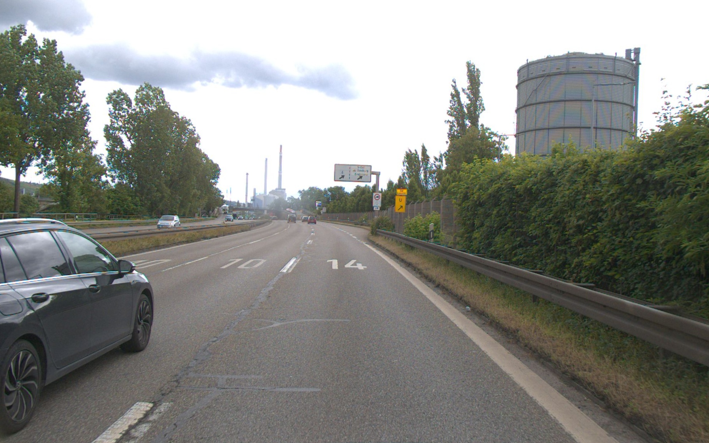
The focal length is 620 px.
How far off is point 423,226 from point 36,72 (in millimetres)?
57462

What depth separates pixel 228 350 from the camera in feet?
23.7

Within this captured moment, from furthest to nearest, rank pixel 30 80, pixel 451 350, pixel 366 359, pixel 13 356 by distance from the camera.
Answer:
pixel 30 80 > pixel 451 350 > pixel 366 359 > pixel 13 356

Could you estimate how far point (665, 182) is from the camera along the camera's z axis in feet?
22.0

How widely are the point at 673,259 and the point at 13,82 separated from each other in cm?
6384

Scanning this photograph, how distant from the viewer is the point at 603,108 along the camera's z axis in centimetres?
3040

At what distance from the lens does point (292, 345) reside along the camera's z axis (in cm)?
738

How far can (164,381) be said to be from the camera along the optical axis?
5.83m

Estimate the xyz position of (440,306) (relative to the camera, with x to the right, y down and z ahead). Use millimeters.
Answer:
(1475, 1395, 10651)

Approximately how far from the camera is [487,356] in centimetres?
690

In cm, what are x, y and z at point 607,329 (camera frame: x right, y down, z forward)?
(288, 117, 702)

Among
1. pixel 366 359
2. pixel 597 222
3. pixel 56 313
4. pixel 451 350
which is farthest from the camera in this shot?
pixel 597 222

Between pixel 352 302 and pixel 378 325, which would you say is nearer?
pixel 378 325

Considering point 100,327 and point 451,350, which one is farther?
point 451,350

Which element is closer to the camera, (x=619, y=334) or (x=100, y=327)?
(x=100, y=327)

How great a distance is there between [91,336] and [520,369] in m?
4.12

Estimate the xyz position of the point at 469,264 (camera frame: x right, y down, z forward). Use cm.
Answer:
(249, 89, 1334)

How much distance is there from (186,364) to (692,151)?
217 inches

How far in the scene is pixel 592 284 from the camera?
25.5 feet

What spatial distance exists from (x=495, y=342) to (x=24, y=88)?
6444 cm

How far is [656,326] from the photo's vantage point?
5477mm

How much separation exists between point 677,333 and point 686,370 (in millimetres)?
508

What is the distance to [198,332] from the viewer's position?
26.8 ft
